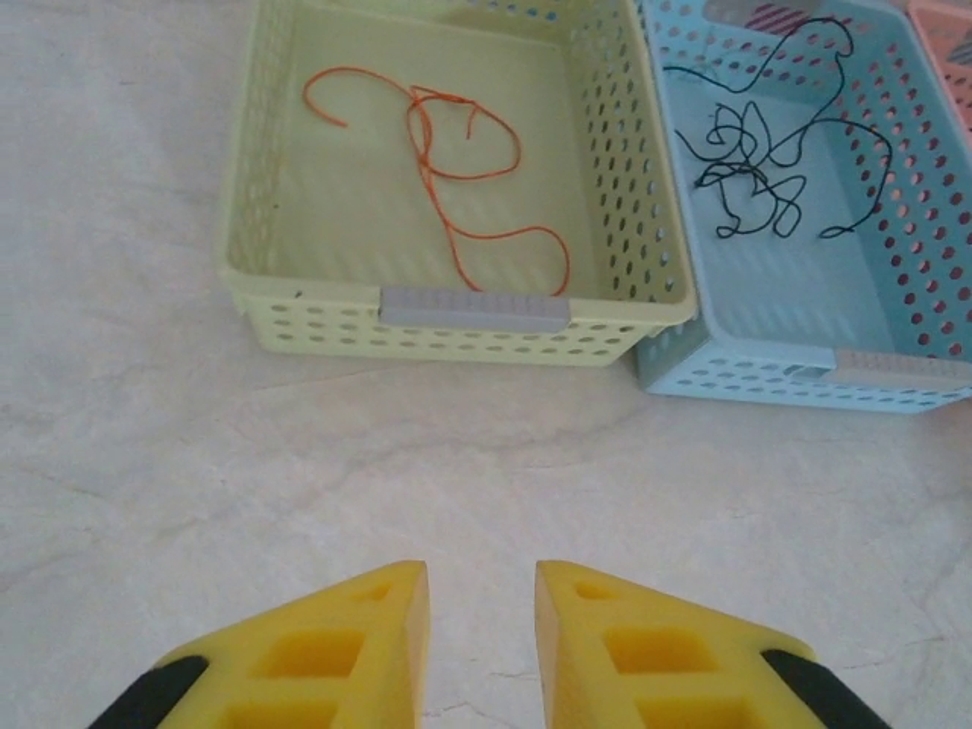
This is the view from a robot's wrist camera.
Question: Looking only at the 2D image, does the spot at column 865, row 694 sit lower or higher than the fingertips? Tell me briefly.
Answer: The spot at column 865, row 694 is lower in the 2D image.

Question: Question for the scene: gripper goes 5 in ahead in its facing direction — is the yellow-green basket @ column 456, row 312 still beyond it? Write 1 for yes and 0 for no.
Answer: 1

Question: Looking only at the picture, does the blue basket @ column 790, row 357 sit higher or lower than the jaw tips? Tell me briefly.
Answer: The blue basket @ column 790, row 357 is higher in the picture.

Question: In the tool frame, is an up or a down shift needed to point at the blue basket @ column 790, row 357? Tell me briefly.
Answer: Go down.

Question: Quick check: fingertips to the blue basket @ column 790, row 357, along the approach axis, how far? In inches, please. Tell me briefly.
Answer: 6.8 in forward.

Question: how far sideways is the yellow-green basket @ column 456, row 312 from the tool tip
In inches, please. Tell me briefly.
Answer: That's 0.3 in left.

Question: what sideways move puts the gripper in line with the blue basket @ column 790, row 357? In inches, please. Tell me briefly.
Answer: My estimate is 5.5 in right.

